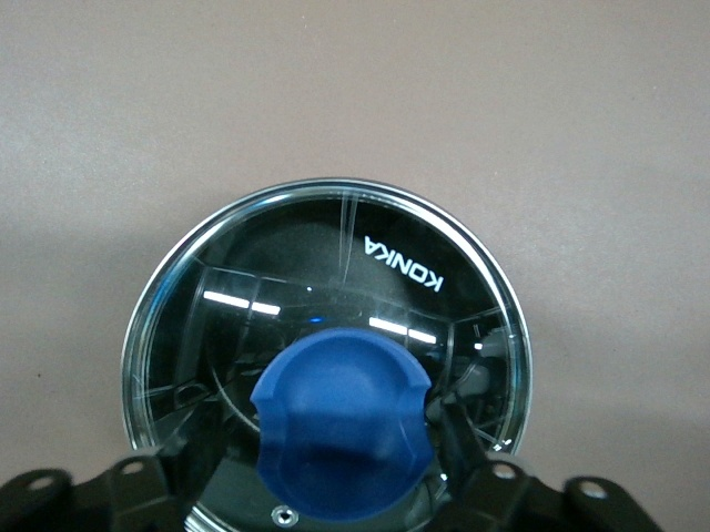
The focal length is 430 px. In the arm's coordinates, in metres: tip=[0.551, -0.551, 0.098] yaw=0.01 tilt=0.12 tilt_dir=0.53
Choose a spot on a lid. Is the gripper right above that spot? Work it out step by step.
Lid: at (333, 288)
Where the gripper would land: (331, 433)
Gap right in the image ≈ 0.004 m
Gap up in the image ≈ 0.054 m
Image right, in the arm's axes = (cos(yaw), sin(yaw)) = (cos(0.01), sin(0.01)) = (1.000, 0.010)
Image up, in the arm's axes = (-sin(yaw), cos(yaw)) = (-0.010, 1.000)
Move = gap right * image right + gap up * image up = 0.004 * (1.000, 0.010) + 0.054 * (-0.010, 1.000) = (0.003, 0.054) m
Goal = tip + move = (0.551, -0.551) + (0.003, 0.054) = (0.554, -0.497) m
Distance to move = sqrt(0.003^2 + 0.054^2) = 0.054 m
Lined up (within 0.02 m)? 0.054 >= 0.02, so no
